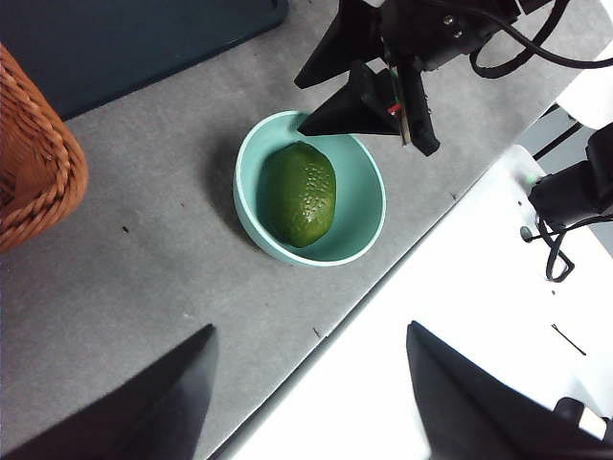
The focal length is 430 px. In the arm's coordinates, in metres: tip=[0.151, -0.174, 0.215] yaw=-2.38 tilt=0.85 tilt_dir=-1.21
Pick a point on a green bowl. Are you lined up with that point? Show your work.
Green bowl: pixel (356, 227)
Where the gripper would land if it went straight down: (193, 384)
Error right in the image ≈ 0.108 m
Error up in the image ≈ 0.116 m
Image right, in the arm's axes = (cos(yaw), sin(yaw)) = (cos(-2.38), sin(-2.38)) = (-0.724, -0.690)
Image up, in the arm's axes = (-sin(yaw), cos(yaw)) = (0.690, -0.724)
Move = error right * image right + error up * image up = 0.108 * (-0.724, -0.690) + 0.116 * (0.690, -0.724) = (0.002, -0.159) m
Goal = tip + move = (0.151, -0.174) + (0.002, -0.159) = (0.153, -0.333) m
Length of the move = sqrt(0.002^2 + (-0.159)^2) = 0.159 m
Lined up (within 0.02 m)? 0.159 >= 0.02, so no
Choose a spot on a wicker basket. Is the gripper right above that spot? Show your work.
Wicker basket: pixel (43, 167)
Where the gripper would land if it went straight down: (193, 384)
Error right in the image ≈ -0.102 m
Error up in the image ≈ 0.107 m
Image right, in the arm's axes = (cos(yaw), sin(yaw)) = (cos(-2.38), sin(-2.38)) = (-0.724, -0.690)
Image up, in the arm's axes = (-sin(yaw), cos(yaw)) = (0.690, -0.724)
Move = error right * image right + error up * image up = -0.102 * (-0.724, -0.690) + 0.107 * (0.690, -0.724) = (0.148, -0.007) m
Goal = tip + move = (0.151, -0.174) + (0.148, -0.007) = (0.299, -0.181) m
Length of the move = sqrt(0.148^2 + (-0.007)^2) = 0.148 m
Lined up (within 0.02 m)? 0.148 >= 0.02, so no
